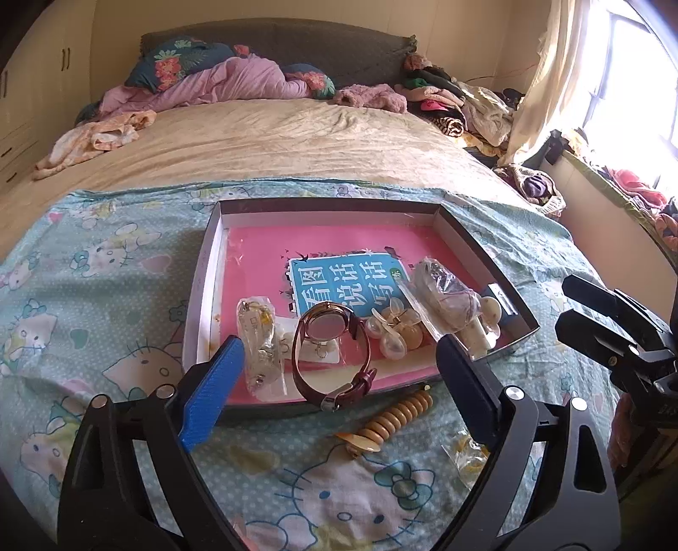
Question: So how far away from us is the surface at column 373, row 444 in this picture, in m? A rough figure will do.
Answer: 0.14

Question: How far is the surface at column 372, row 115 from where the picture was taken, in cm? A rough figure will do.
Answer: 105

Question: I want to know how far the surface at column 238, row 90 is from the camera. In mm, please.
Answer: 1027

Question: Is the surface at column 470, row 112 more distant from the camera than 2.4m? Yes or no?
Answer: no

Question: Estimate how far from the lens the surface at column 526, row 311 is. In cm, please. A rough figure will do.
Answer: 22

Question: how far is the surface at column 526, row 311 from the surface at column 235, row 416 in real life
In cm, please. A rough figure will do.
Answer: 28

